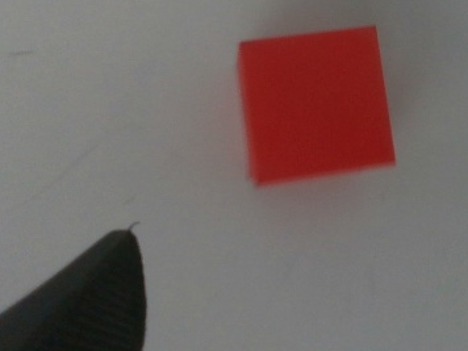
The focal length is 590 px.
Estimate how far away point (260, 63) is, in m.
0.208
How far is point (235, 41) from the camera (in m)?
0.258
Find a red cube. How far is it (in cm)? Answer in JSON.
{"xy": [310, 74], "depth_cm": 21.0}
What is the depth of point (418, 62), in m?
0.269
